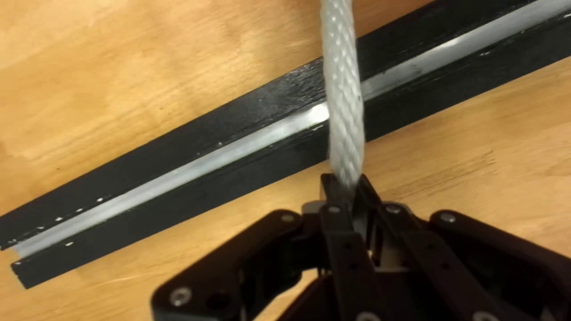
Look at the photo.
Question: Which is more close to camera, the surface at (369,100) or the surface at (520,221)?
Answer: surface at (369,100)

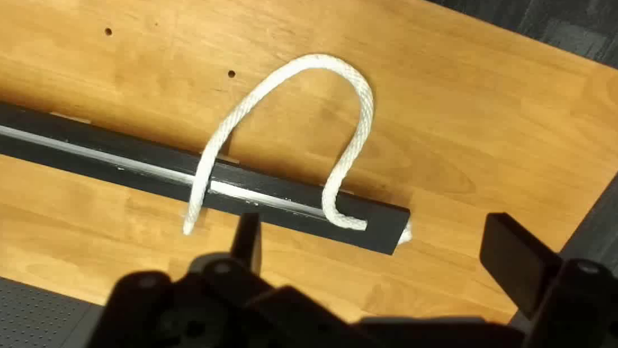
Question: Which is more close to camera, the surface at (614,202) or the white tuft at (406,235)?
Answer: white tuft at (406,235)

